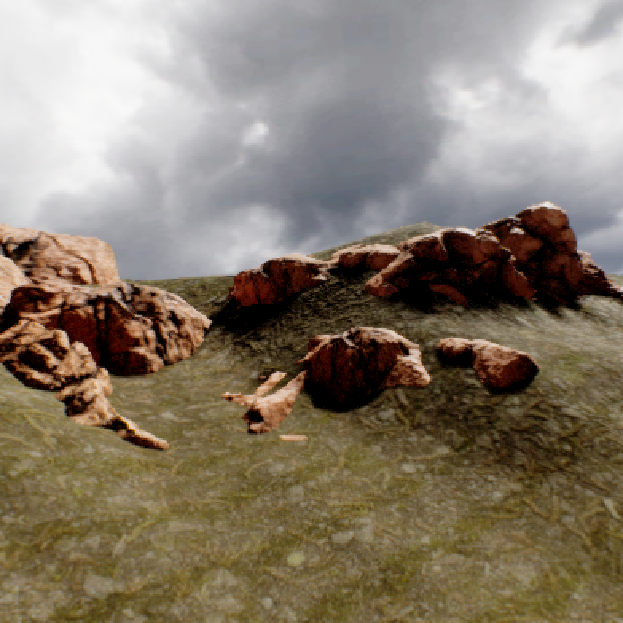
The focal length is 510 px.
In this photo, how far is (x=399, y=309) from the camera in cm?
3241

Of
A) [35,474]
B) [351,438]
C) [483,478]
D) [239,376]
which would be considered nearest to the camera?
[35,474]

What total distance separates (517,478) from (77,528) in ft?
52.2

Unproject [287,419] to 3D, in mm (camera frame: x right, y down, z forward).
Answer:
(-1155, 5451, 26180)

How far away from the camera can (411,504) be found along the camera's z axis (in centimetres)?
1929

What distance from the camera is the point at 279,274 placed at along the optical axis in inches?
1565

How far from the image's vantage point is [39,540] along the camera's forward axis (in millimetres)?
16502

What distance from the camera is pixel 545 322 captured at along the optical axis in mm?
33455

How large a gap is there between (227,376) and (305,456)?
10538 mm

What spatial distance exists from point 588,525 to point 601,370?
35.2ft

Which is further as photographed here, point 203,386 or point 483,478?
point 203,386

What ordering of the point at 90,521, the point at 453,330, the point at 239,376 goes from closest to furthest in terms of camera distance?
the point at 90,521 < the point at 453,330 < the point at 239,376

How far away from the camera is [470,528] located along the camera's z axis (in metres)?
17.9

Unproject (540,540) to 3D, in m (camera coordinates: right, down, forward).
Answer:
(7.68, 7.63, 17.15)

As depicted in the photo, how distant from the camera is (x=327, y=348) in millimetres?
29524

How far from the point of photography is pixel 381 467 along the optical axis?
852 inches

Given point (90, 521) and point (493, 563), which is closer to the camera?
point (493, 563)

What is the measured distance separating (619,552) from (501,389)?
8.91 metres

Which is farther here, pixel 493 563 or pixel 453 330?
pixel 453 330

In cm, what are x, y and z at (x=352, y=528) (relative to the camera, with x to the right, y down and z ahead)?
(149, 754, 1817)

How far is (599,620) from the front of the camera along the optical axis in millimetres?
14125

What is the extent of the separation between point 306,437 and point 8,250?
52355 mm

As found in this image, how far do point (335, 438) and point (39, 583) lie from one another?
12.6 m
